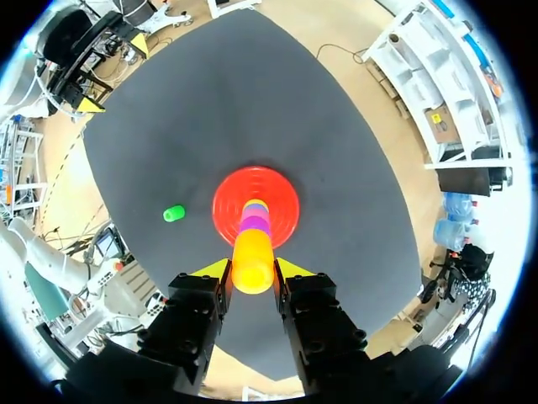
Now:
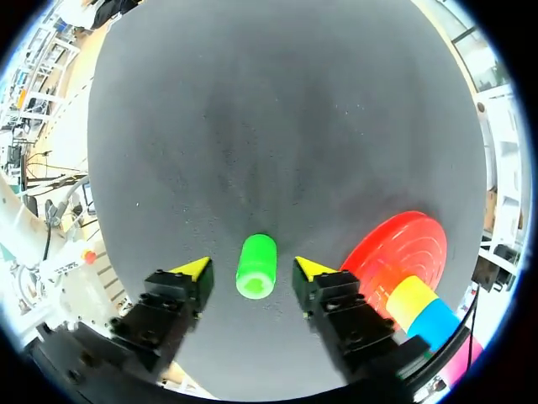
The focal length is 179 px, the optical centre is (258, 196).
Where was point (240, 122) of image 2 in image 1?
[160, 173]
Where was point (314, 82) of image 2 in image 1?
[176, 146]
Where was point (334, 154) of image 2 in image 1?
[190, 169]
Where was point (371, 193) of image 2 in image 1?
[210, 175]
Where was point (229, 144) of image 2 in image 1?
[159, 182]
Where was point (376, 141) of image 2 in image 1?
[204, 155]
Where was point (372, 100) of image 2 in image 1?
[199, 139]
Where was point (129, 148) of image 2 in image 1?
[128, 197]
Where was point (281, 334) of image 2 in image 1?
[211, 256]
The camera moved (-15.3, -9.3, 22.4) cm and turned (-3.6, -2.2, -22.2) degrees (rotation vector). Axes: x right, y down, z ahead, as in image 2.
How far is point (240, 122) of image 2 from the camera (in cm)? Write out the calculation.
Same point in image 1: (160, 173)
Lens distortion: too large to triangulate
Depth by eye: about 13.0 cm
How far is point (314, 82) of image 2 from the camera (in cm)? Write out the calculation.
Same point in image 1: (176, 146)
Lens distortion: too large to triangulate
Depth by eye: about 12.0 cm
